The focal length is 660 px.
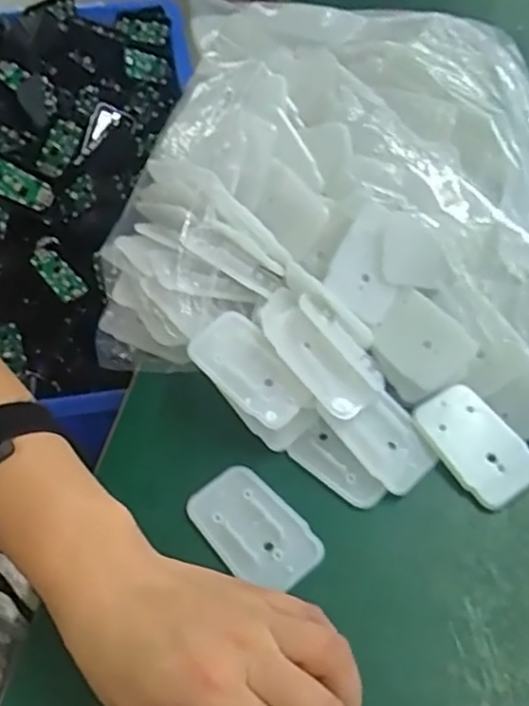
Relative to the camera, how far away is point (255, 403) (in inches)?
14.02

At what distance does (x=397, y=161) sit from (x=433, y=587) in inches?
9.34

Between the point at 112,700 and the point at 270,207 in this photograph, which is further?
the point at 270,207

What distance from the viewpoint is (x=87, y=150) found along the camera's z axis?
27.82 inches

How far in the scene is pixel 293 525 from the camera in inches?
13.40

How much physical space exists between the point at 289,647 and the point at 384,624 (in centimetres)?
7.3

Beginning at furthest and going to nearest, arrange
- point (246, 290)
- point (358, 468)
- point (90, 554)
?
1. point (246, 290)
2. point (358, 468)
3. point (90, 554)

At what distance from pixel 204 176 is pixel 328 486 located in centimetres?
20.6

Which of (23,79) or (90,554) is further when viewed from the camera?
(23,79)

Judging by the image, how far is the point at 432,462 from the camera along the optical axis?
0.362 metres

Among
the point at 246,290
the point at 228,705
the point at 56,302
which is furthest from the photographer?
the point at 56,302

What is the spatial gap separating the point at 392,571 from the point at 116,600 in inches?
5.50

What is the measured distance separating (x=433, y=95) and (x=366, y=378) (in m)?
0.197

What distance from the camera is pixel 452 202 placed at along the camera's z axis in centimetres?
37.4

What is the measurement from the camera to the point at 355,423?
0.359 metres

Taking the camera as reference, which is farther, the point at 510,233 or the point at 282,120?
the point at 282,120

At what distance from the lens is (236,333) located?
0.371 metres

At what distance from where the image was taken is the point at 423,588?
1.048 ft

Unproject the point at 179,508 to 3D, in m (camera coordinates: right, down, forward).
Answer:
(-0.046, 0.083, 0.347)

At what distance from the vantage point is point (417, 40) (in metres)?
0.446

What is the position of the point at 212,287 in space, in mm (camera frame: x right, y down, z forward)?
(-32, -39, 400)

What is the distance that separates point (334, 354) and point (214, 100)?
208 mm

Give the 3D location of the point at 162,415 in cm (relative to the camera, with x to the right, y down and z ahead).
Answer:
(-6.1, 3.7, 38.6)
